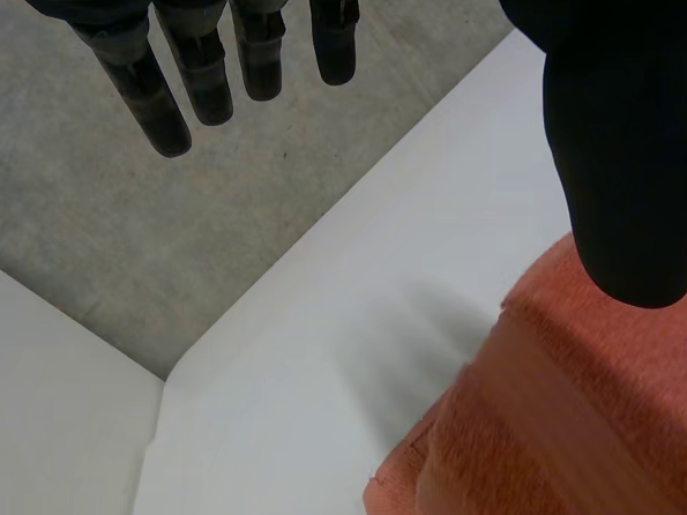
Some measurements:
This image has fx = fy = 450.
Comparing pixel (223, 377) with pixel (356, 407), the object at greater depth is pixel (223, 377).
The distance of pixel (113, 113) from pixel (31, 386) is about 0.325 m.
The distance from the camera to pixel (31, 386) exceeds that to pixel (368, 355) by 0.120 m.
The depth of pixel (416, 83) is 0.645 m.
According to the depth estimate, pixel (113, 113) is 0.559 m from the camera.
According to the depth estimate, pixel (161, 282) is 0.632 m from the camera.
